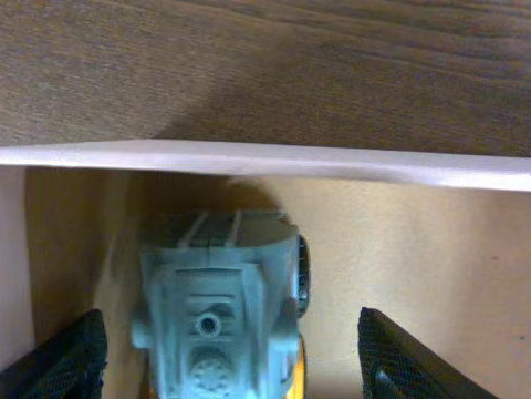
Q: Please state the horizontal and vertical adjustment that aligns the gripper's axis with the toy vehicle at x=224, y=261. Report lengths in cm. Count left and up as positive.
A: -0.1, +2.0
